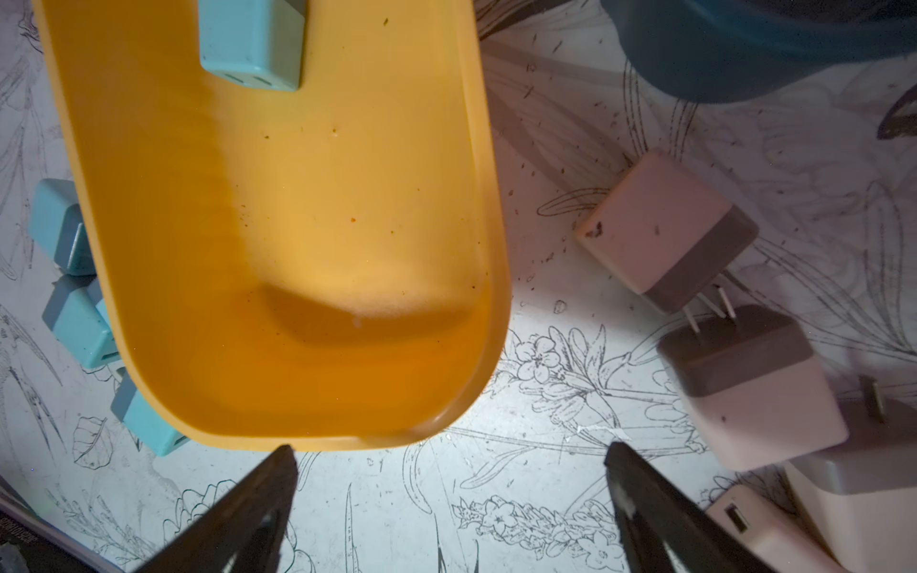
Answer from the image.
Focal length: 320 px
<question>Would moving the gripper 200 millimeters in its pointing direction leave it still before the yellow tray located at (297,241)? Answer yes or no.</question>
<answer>No.</answer>
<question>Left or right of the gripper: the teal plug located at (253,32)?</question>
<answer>left</answer>
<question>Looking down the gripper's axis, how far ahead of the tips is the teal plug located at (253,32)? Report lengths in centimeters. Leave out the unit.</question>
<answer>11.3</answer>
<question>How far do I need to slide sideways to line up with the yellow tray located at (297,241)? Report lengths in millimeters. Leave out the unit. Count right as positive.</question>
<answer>-88</answer>
